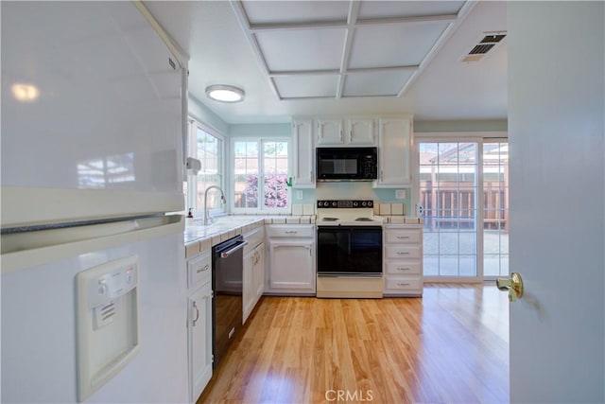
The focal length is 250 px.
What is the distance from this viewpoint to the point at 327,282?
9.34 ft

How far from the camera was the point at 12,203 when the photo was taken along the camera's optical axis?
32cm

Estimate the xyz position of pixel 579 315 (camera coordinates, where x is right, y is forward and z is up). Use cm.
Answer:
(51, 46, -21)

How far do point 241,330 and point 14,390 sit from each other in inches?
77.9

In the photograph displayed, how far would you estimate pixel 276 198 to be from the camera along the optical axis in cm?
357

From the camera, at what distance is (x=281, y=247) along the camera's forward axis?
289cm

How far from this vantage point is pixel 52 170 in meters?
0.37

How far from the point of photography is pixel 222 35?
5.13 feet

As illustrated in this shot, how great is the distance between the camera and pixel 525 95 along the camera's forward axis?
609mm

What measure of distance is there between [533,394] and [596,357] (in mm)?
263

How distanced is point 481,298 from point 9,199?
3623mm

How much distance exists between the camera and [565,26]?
0.49m

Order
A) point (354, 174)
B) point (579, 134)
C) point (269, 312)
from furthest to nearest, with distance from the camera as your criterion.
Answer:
1. point (354, 174)
2. point (269, 312)
3. point (579, 134)

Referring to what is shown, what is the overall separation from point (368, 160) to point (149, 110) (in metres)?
2.79

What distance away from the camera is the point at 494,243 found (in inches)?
134

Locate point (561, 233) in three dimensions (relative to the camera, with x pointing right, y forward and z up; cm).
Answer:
(52, 50, -6)

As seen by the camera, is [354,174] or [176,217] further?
[354,174]

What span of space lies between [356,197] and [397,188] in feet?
1.82

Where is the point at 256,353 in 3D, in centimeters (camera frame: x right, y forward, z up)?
(-34, 183, -111)

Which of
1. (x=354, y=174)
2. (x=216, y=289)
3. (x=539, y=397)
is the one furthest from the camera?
(x=354, y=174)

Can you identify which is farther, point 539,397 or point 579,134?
point 539,397

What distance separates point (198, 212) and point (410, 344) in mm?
2287

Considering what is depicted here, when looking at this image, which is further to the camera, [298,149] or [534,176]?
[298,149]
